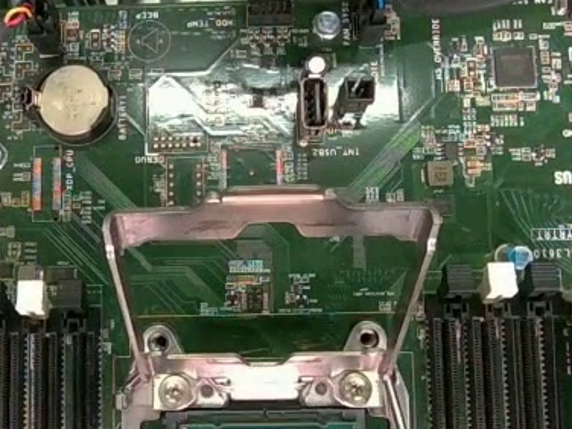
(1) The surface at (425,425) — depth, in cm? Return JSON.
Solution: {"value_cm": 15.8}
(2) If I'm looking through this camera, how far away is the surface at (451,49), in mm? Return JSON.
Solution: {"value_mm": 176}
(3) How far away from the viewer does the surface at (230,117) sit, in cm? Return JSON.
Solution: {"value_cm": 16.9}
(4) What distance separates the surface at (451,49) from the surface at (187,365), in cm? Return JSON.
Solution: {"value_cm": 11.4}
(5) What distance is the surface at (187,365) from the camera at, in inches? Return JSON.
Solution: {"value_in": 6.0}
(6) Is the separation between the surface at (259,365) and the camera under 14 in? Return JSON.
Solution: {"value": true}
